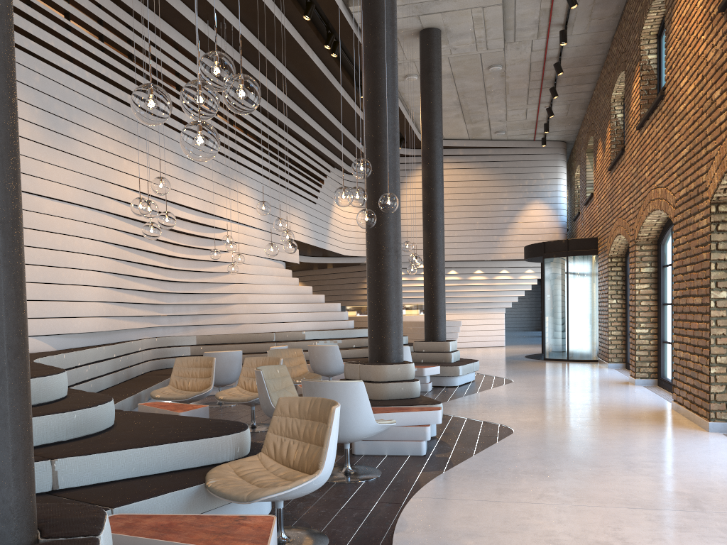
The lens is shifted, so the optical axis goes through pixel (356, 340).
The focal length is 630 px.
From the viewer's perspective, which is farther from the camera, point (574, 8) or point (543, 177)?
point (543, 177)

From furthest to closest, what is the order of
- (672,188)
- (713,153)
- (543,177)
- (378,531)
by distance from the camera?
(543,177) > (672,188) > (713,153) > (378,531)

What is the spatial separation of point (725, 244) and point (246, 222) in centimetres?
784

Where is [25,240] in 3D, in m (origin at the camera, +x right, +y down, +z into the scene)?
(-3.29, -1.00, 6.24)

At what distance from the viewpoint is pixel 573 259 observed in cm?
1410

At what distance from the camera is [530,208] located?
18.5 meters

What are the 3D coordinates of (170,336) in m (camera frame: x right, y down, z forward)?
(-3.11, -0.06, 10.46)

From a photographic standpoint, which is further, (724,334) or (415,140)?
(415,140)

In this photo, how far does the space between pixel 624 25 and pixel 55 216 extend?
9354 millimetres

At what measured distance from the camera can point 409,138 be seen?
17073 mm

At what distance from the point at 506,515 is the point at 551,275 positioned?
11575mm

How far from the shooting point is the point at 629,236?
1016cm

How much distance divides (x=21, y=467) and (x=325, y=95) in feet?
41.9

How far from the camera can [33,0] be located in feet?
21.1

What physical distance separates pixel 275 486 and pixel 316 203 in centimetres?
1294

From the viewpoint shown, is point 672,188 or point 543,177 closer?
point 672,188

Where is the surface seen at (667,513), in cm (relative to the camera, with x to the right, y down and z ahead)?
(186, 104, 375)

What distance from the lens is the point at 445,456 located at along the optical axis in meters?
5.36

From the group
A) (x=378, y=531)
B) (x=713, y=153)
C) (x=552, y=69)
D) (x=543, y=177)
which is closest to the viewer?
(x=378, y=531)

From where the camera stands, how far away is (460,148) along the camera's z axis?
18.3m

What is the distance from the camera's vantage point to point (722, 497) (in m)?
4.03

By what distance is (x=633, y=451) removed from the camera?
5.35 meters

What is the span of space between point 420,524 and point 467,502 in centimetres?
51
